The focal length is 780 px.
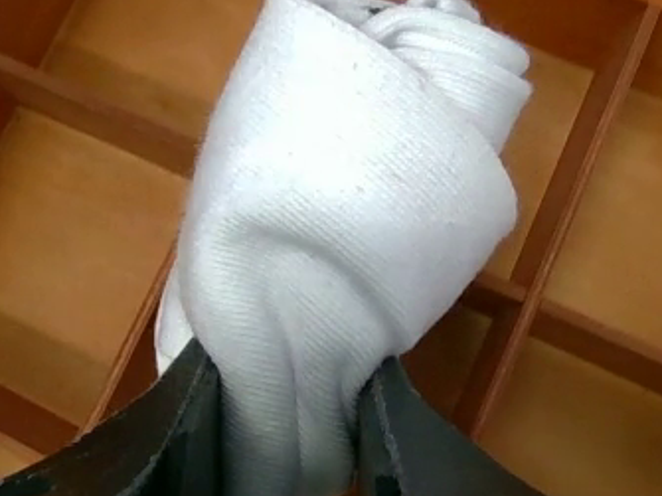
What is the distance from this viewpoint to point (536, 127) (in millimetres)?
239

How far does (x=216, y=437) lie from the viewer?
11.2 centimetres

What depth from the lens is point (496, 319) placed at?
213 millimetres

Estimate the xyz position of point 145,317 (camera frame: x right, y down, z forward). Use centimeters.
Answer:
(-4.7, 1.8, 19.6)

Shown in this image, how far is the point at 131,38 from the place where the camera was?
24.7 centimetres

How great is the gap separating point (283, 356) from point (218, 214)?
0.91 inches

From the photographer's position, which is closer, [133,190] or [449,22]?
[449,22]

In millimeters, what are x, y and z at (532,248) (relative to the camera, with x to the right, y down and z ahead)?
(56, 0, 213)

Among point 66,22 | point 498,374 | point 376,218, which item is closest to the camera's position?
point 376,218

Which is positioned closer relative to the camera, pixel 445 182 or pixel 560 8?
pixel 445 182

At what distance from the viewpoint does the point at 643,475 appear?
0.217 metres

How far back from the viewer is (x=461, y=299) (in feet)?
0.717

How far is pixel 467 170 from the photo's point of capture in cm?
11.5

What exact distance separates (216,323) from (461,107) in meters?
0.052

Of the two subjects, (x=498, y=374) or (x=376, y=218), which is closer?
(x=376, y=218)

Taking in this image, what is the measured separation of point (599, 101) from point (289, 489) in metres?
0.145

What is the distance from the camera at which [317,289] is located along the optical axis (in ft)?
0.372

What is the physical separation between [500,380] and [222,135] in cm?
10.1

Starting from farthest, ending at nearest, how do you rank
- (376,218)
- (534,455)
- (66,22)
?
(66,22) → (534,455) → (376,218)

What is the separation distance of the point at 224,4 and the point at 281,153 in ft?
0.500

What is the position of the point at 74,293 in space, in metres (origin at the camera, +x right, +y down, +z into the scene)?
(-0.077, 0.014, 0.233)

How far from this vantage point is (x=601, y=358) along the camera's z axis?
0.209 metres

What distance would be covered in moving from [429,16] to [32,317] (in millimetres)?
160
